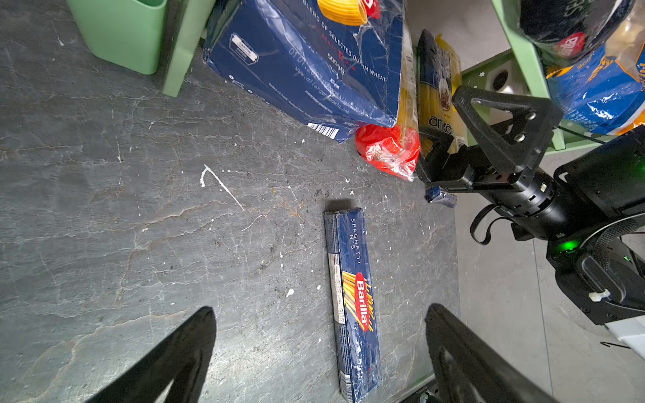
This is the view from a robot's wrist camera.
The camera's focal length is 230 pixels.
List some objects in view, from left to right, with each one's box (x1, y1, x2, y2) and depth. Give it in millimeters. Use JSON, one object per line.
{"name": "green plastic container", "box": [67, 0, 167, 74], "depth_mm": 188}
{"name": "green plastic container", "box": [163, 0, 216, 97], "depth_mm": 157}
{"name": "blue spaghetti box", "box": [204, 0, 403, 142], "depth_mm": 147}
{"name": "blue spaghetti box", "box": [324, 209, 381, 403], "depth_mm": 341}
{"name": "yellow food package", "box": [417, 30, 466, 158], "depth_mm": 373}

